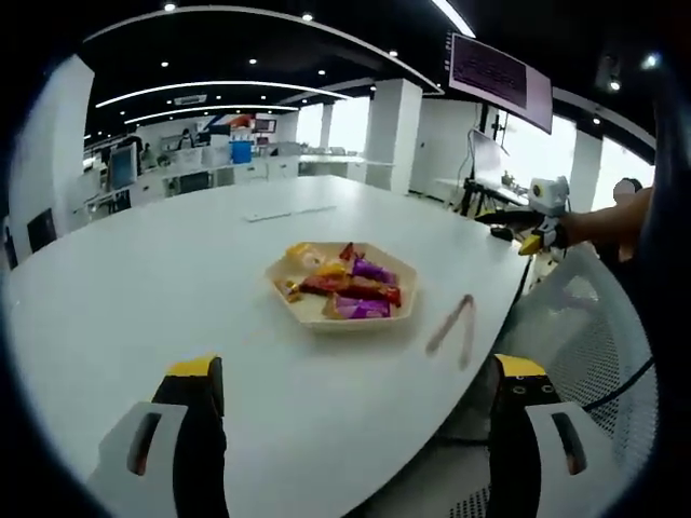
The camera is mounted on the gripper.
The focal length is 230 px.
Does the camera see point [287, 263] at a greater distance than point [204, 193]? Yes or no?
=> No
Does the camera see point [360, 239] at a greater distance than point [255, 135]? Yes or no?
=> No
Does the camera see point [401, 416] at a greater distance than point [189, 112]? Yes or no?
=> No
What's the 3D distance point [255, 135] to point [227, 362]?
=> 567.8 cm
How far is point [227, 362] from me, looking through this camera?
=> 19.0 cm
